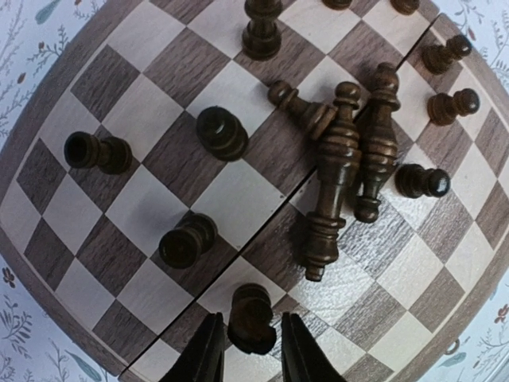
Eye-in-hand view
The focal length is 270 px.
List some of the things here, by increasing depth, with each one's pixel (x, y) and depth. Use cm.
dark wooden chess piece: [219, 132], 7.2 cm
dark wooden chess piece: [250, 329], 7.7 cm
dark wooden chess piece: [195, 234], 8.7 cm
dark wooden chess piece: [378, 145], 9.5 cm
dark wooden chess piece: [339, 157], 9.6 cm
dark wooden chess piece: [314, 118], 9.6 cm
dark wooden chess piece: [262, 40], 9.7 cm
dark wooden chess piece: [112, 155], 10.0 cm
dark wooden chess piece: [443, 108], 10.1 cm
dark wooden chess piece: [412, 181], 10.1 cm
dark wooden chess piece: [437, 59], 10.2 cm
wooden chessboard: [151, 176], 11.3 cm

